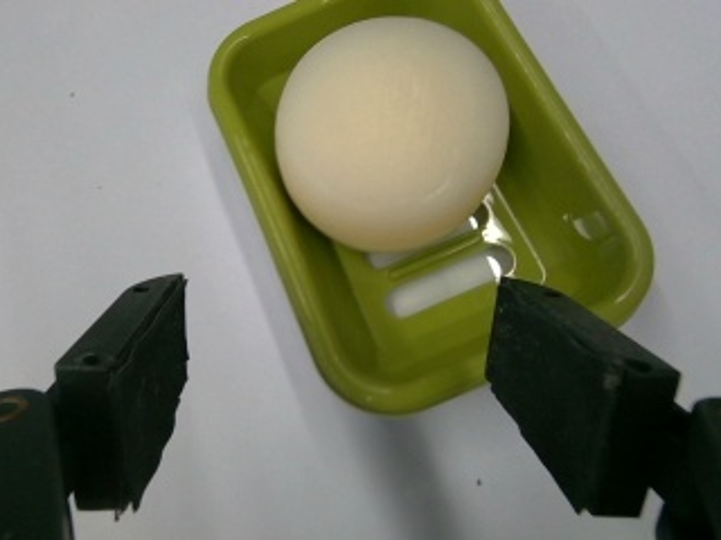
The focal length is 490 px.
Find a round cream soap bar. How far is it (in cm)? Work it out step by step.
Pixel: (390, 129)
Endpoints: (276, 135), (508, 135)
Apparent size = 508 − 276 = 232 px
Physical size ≈ 6.4 cm
Distance = focal length × physical size / apparent size = 490 × 6.4 / 232 = 13.5 cm
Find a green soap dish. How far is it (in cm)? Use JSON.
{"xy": [354, 338], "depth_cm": 14.3}
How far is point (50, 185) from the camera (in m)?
0.198
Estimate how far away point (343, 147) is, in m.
0.131
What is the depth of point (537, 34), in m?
0.182
